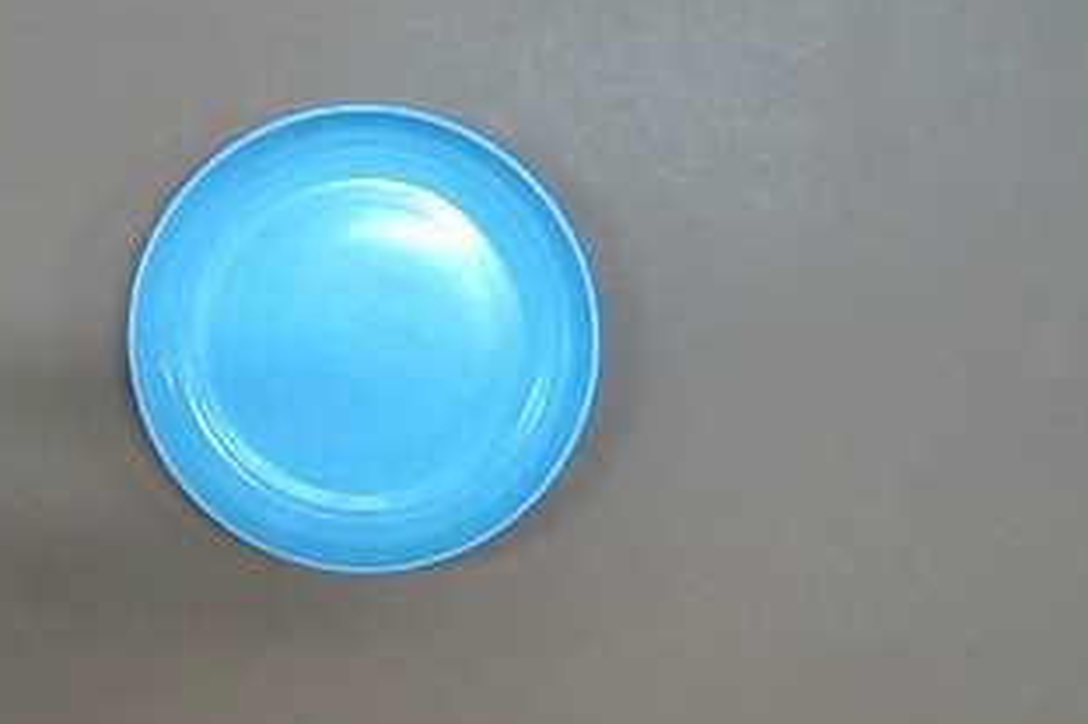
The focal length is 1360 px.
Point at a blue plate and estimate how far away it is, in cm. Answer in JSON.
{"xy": [365, 341], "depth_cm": 58.5}
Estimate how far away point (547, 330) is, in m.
0.580
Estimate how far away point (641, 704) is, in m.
0.612
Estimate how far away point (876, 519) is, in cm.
59.9
